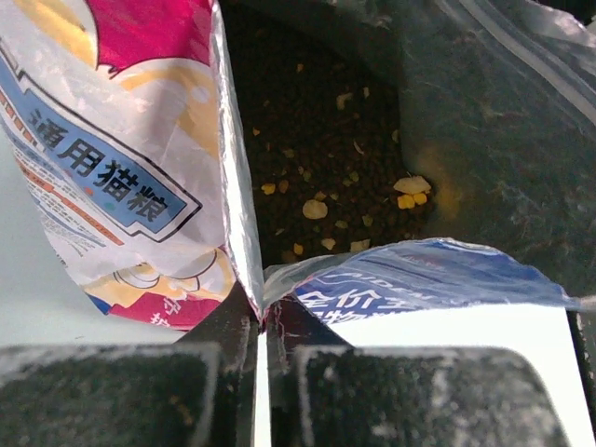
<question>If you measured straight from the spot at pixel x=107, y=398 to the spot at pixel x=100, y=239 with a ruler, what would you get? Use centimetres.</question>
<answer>About 14.5 centimetres</answer>
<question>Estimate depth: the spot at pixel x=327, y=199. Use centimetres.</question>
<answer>About 26.3 centimetres</answer>
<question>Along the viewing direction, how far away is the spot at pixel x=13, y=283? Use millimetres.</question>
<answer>About 393 millimetres</answer>
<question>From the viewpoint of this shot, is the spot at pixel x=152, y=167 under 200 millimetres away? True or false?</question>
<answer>True</answer>
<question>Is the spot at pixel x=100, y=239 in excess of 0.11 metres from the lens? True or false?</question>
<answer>True</answer>
